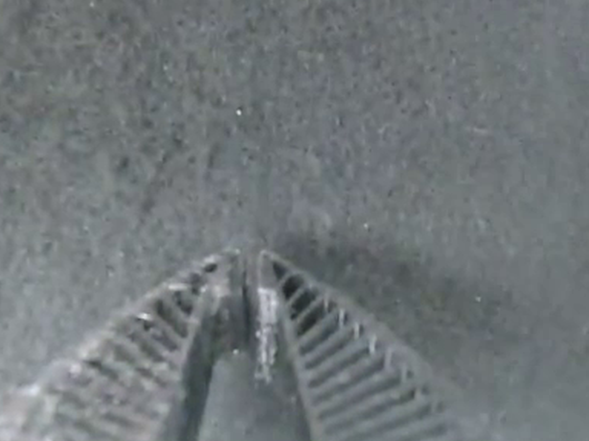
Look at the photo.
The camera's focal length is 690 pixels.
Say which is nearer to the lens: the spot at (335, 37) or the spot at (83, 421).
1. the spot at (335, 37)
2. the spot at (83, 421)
2.
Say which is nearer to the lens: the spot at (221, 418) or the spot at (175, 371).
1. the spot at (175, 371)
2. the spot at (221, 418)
1.
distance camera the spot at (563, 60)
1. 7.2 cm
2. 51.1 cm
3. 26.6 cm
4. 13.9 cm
4.
